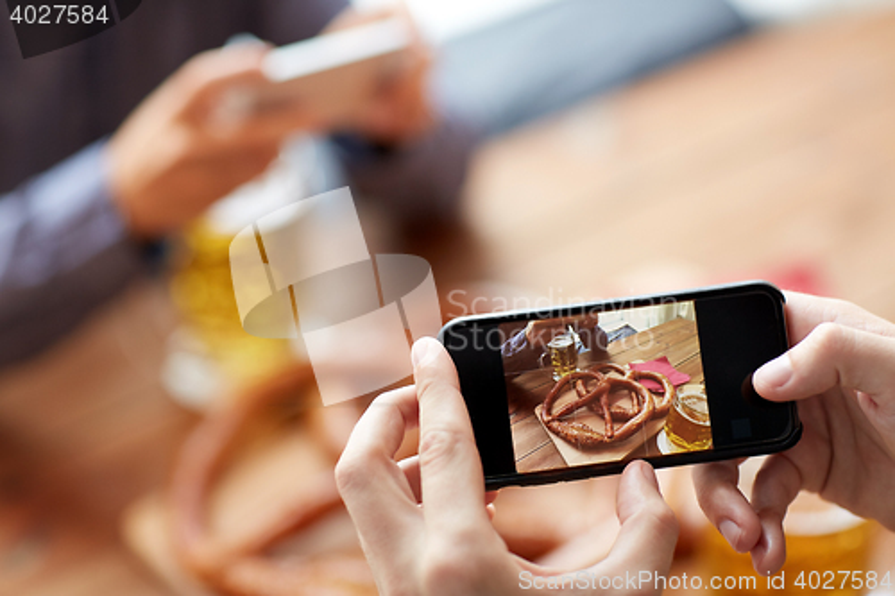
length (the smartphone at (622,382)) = 118 mm
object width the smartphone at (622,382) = 60 mm
